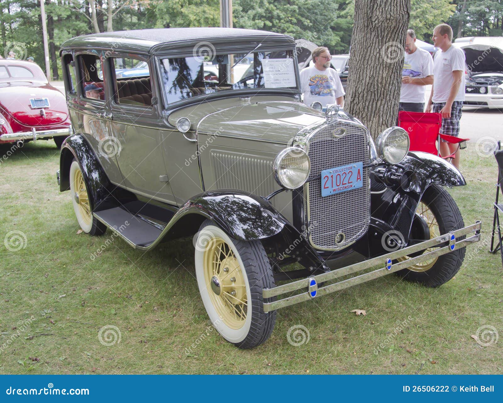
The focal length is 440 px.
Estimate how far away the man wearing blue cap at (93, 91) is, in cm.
431.2
